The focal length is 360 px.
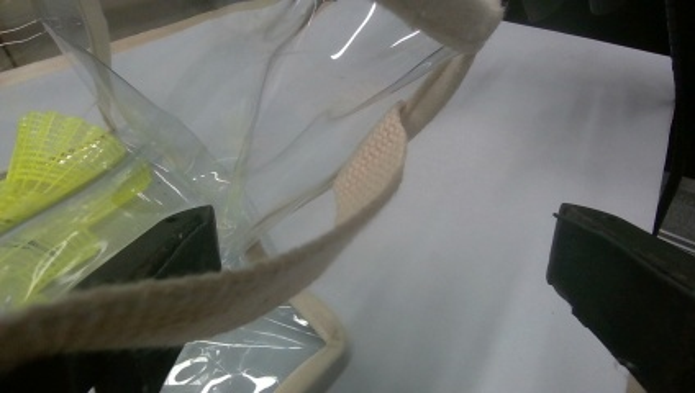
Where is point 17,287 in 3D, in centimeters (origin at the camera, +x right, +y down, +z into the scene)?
(-15.4, 4.3, 16.5)

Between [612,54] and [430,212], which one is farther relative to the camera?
[612,54]

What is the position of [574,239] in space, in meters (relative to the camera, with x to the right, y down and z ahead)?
(0.049, 0.009, 0.075)

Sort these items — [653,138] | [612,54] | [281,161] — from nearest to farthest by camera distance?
[281,161]
[653,138]
[612,54]

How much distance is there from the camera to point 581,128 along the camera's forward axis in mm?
320

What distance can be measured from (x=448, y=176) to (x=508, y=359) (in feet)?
0.433

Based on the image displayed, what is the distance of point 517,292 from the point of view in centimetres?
18.8

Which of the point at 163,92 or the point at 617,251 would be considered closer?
the point at 617,251

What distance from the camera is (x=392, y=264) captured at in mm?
198

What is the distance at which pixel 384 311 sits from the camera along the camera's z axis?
0.176 m

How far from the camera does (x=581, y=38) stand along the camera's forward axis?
0.502 metres

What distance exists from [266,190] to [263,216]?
0.083ft

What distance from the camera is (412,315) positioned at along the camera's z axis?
0.575ft

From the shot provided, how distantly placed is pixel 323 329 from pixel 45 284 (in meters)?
0.131

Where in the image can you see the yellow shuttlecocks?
(49, 154)

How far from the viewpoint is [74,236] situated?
18.7 cm

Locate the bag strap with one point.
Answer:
[205,295]

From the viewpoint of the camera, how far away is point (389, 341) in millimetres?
165

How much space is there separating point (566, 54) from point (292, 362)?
499mm
